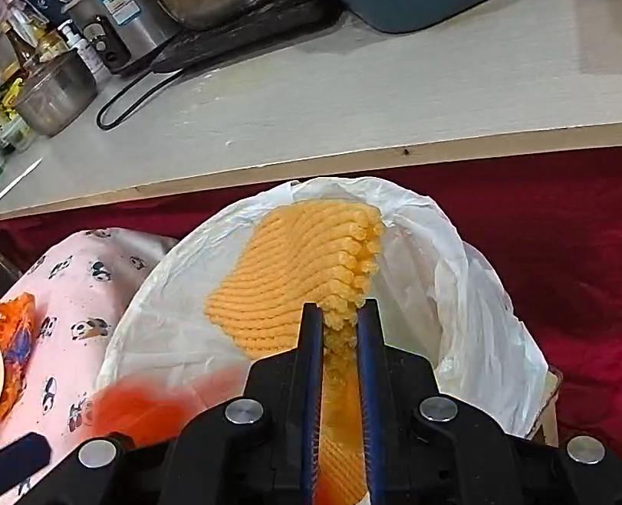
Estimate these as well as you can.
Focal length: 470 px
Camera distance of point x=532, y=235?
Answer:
17.5 inches.
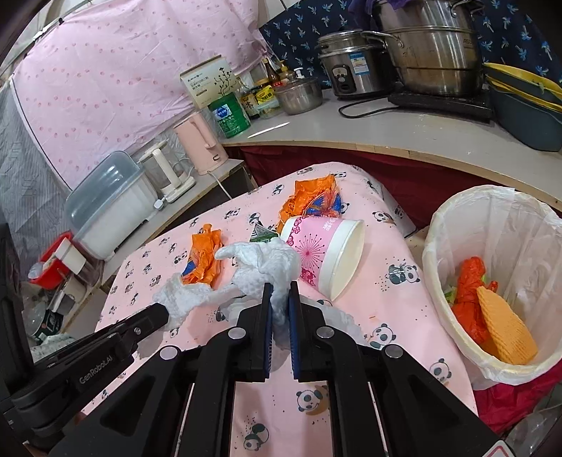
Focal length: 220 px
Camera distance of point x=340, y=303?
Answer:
8.5 inches.
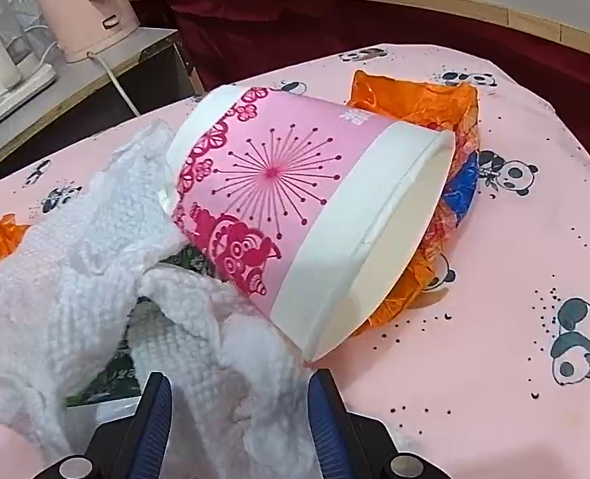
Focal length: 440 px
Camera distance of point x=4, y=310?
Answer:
6.4 inches.
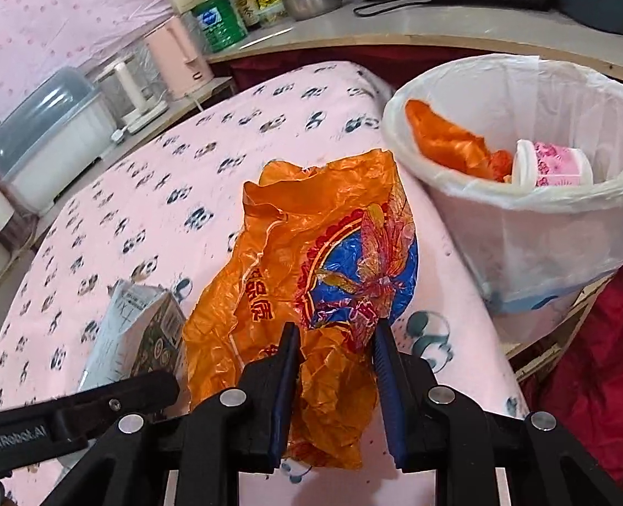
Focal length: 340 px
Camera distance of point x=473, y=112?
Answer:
13.6 inches.
